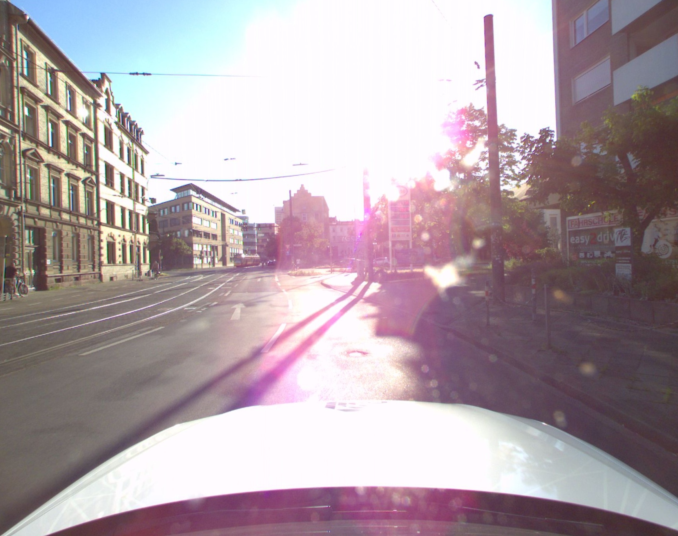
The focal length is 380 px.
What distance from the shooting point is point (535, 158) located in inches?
437

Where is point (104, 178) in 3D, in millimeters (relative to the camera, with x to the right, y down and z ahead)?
(-20906, -7909, 34618)

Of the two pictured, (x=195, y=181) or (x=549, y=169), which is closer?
(x=549, y=169)

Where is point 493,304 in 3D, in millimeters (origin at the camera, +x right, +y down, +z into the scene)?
(4499, 1049, 10880)

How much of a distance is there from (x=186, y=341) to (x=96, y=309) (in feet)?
30.8

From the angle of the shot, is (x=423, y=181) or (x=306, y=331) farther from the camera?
(x=423, y=181)

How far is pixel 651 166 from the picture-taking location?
29.7 ft

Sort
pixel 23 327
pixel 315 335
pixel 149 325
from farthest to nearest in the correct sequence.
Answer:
pixel 23 327, pixel 149 325, pixel 315 335

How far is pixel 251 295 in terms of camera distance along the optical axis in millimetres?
18891

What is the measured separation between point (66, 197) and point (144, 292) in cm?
1055

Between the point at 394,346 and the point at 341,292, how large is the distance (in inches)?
511

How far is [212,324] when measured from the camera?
9958mm

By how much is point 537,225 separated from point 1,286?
73024 mm

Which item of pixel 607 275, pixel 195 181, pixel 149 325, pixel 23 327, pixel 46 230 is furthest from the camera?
pixel 46 230

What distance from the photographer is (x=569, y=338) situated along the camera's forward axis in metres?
6.19

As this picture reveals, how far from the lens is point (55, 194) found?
26.3 m

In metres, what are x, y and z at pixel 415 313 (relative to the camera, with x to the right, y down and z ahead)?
(2.24, 1.28, 11.03)

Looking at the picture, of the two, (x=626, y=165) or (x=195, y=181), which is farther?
(x=195, y=181)

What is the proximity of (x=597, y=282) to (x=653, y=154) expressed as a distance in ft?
10.6

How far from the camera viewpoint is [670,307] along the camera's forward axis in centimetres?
665

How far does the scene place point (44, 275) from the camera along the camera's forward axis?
24474 mm

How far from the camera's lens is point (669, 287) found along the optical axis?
7070 millimetres

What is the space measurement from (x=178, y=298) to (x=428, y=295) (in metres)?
11.7
